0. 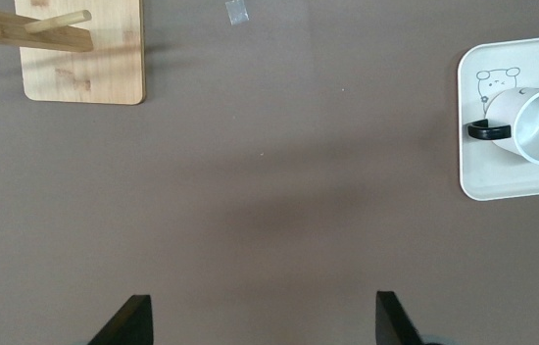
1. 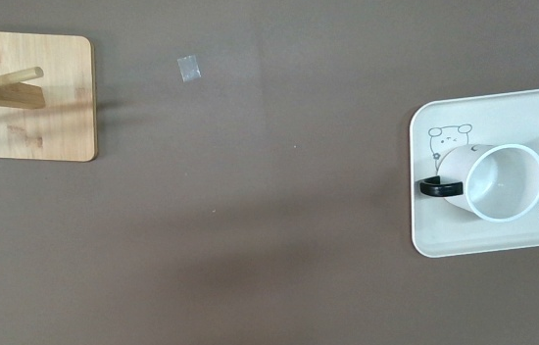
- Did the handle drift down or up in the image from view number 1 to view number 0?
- Up
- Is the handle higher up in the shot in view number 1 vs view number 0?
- No
